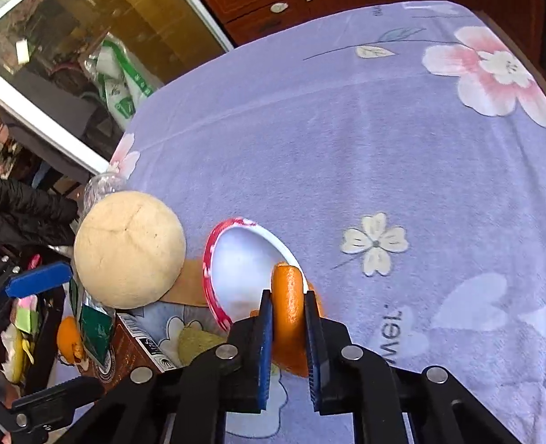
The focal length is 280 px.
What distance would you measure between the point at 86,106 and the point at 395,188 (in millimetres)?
1589

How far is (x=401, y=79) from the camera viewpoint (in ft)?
0.678

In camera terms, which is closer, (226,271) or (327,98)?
(226,271)

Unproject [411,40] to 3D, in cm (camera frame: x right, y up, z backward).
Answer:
(14.5, 19.8, -22.4)

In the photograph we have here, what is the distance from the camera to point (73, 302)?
21.7 centimetres

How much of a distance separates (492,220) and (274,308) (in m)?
0.137

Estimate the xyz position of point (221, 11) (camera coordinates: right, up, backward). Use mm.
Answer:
(-260, 1007, -1028)

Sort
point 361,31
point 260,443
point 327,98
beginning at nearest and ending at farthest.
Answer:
point 260,443, point 327,98, point 361,31

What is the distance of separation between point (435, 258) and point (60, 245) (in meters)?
1.184

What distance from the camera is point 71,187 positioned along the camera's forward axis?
1.325 metres

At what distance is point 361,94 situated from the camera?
0.218m

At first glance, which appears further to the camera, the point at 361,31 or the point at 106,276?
the point at 361,31

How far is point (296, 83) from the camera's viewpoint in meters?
0.266

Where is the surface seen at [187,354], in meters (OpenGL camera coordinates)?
(-0.060, -0.091, -0.170)

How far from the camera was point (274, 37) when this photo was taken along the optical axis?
347mm

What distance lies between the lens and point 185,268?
221 millimetres

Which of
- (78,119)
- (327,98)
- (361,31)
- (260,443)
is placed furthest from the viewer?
(78,119)

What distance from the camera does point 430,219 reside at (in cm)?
14.9

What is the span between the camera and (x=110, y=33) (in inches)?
28.43

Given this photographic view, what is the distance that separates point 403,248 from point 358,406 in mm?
111

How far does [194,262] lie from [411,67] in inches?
10.34

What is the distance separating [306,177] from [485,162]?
0.437ft

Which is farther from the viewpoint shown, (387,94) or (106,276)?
(387,94)
